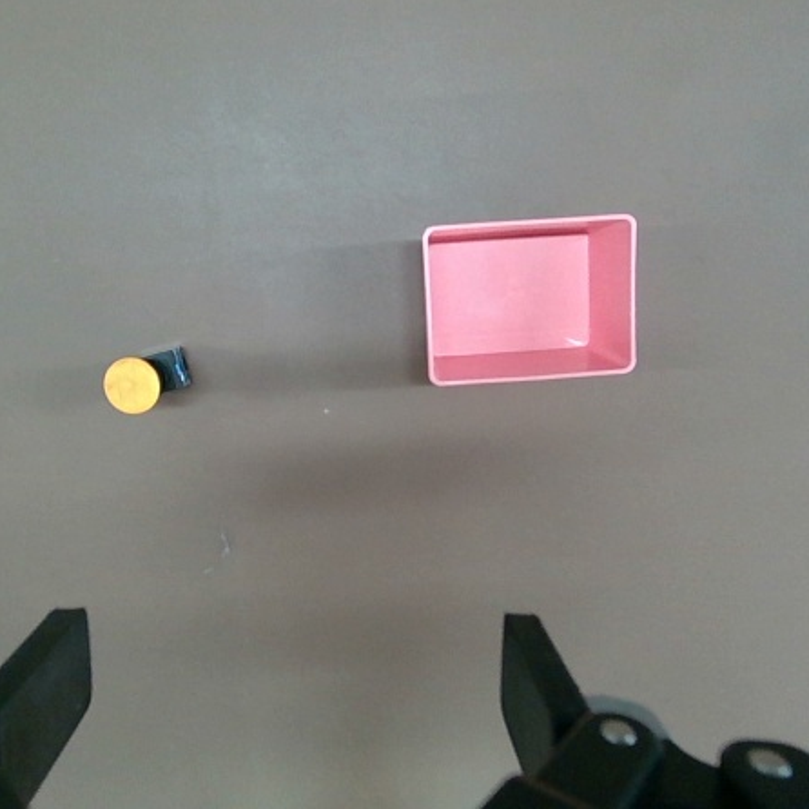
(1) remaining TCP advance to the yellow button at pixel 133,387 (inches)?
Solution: 12.5 in
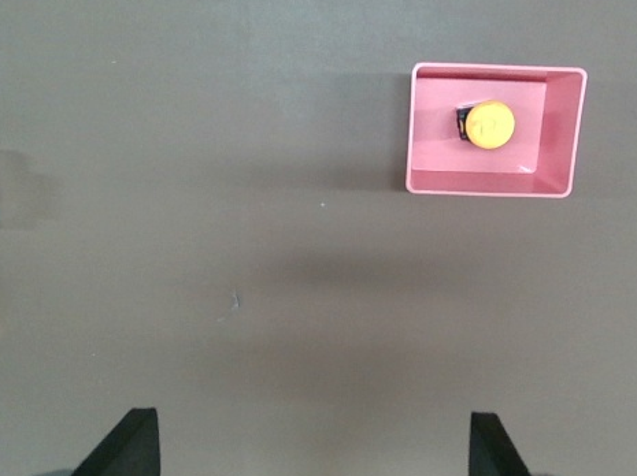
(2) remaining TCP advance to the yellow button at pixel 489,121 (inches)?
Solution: 11.0 in
